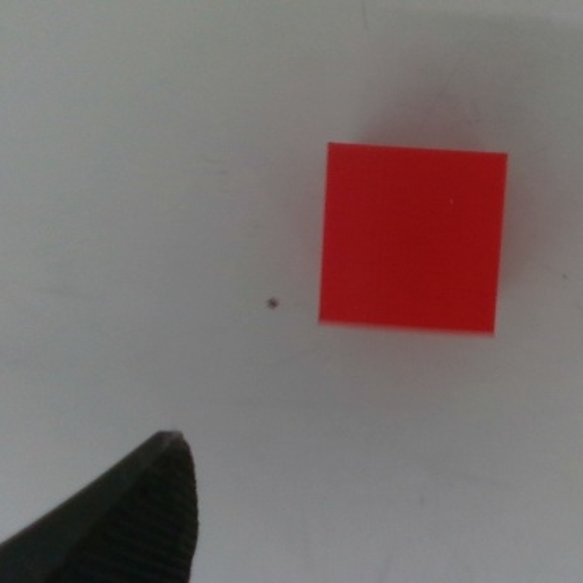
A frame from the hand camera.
Is the separation between the red cube at pixel (413,196) and the tool tip below 5.1 cm? Write 1 for yes and 0 for no.
0

